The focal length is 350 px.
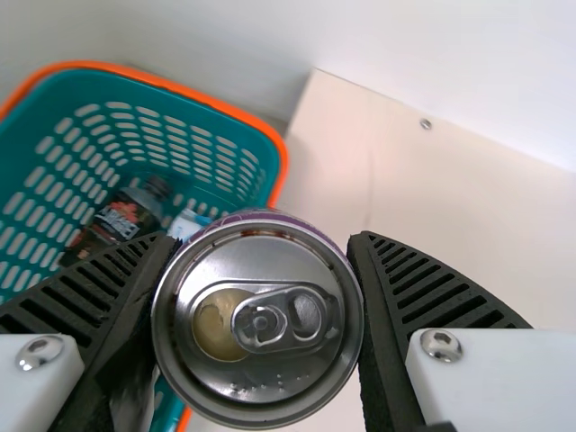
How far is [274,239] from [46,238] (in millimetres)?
420

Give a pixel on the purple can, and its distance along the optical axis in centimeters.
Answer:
(258, 320), 9.3 centimeters

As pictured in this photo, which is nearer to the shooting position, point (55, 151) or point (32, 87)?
point (32, 87)

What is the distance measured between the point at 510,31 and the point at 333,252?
38.5 centimetres

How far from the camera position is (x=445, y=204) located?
0.44m

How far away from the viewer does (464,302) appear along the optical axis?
0.268 ft

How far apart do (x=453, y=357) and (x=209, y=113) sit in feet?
1.22

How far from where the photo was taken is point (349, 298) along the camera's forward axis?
98mm

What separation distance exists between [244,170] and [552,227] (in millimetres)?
409

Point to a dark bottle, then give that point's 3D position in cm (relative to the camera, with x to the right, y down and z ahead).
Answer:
(122,220), at (-20.7, 1.2, 43.8)

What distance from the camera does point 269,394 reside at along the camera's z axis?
0.09 m

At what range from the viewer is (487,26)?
1.166 feet

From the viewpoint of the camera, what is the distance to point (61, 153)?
0.39 m

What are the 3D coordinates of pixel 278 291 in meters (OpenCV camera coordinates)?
(-0.003, 0.022, 0.095)

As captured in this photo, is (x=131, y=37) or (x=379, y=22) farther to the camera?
(x=131, y=37)

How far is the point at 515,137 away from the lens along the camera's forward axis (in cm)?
46.7

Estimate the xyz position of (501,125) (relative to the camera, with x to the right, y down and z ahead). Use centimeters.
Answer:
(28.1, -11.2, 45.8)

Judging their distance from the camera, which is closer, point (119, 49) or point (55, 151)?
point (55, 151)

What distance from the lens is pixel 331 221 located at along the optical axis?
40.7 cm
